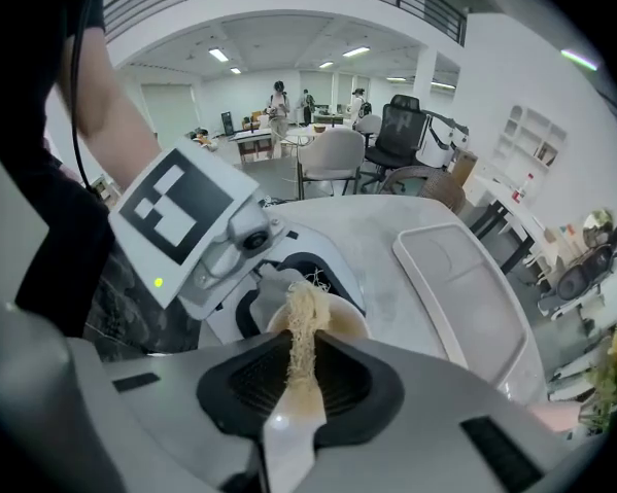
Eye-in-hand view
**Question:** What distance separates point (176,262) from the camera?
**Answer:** ~6.9 centimeters

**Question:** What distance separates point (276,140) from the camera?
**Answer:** ~234.3 centimeters

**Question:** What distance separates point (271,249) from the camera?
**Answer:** ~11.7 centimeters

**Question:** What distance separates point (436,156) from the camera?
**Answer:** ~188.9 centimeters

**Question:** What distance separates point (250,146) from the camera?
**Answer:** ~234.2 centimeters

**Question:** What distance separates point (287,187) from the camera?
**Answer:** ~194.1 centimeters

